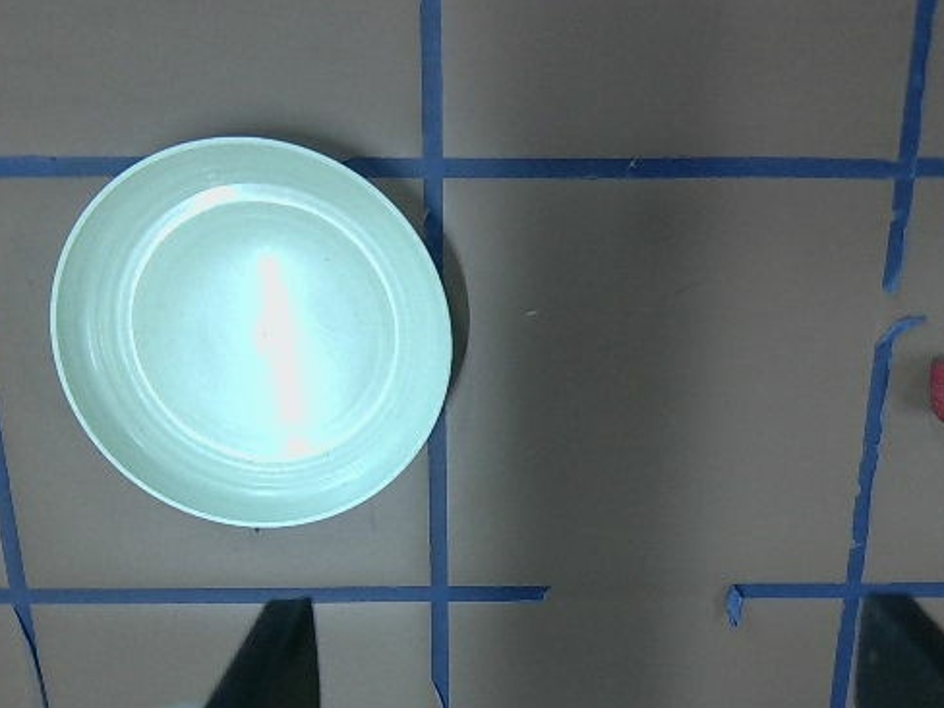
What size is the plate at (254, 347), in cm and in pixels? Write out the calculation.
Real span ~ 19.6 cm
Edge pixels: (51, 331), (449, 331)
Apparent span = 449 - 51 = 398 px
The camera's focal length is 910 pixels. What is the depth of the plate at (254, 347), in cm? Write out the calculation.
Depth = focal length * real span / apparent span = 910 * 19.6 / 398 = 44.8 cm
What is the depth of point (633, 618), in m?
0.524
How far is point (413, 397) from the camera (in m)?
0.468
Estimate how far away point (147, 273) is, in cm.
45.5
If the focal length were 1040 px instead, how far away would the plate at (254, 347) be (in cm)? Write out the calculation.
Depth = focal length * real span / apparent span = 1040 * 19.6 / 398 = 51.2 cm
